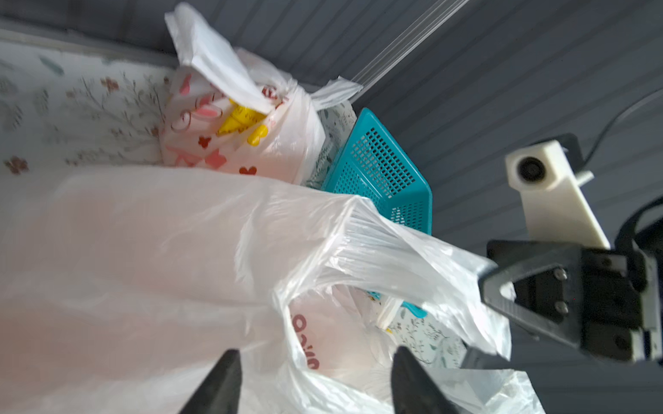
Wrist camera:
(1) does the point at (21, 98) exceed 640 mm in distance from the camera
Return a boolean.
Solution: false
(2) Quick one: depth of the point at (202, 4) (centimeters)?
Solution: 41.2 cm
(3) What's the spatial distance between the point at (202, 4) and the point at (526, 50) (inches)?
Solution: 25.0 in
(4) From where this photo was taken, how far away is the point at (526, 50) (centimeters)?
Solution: 62.3 cm
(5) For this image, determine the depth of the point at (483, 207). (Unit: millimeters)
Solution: 716 mm
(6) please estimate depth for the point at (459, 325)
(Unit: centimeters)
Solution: 19.5 cm
